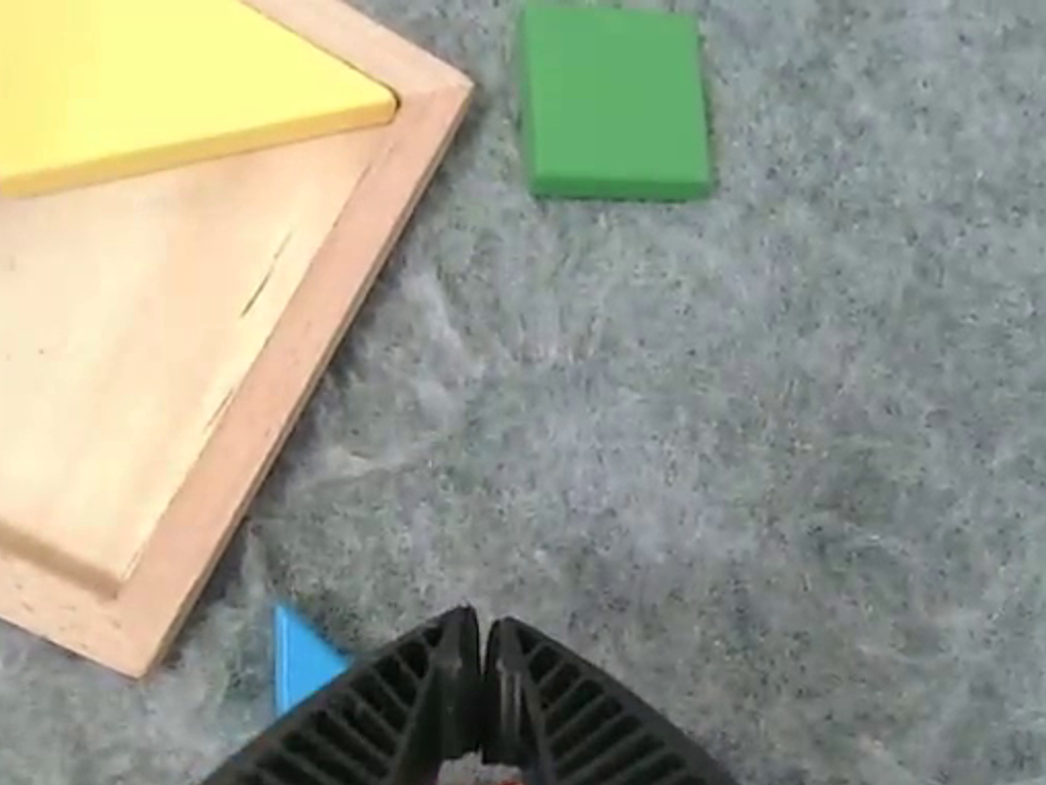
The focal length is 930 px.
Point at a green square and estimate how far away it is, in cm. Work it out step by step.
Location: (613, 101)
Edge pixels: (518, 100), (705, 100)
Apparent size = 705 - 518 = 187 px
True size ≈ 3.7 cm
Distance from the camera = focal length · true size / apparent size = 930 · 3.7 / 187 = 18.4 cm
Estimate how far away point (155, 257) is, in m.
0.166
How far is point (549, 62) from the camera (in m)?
0.178
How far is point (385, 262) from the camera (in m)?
0.175
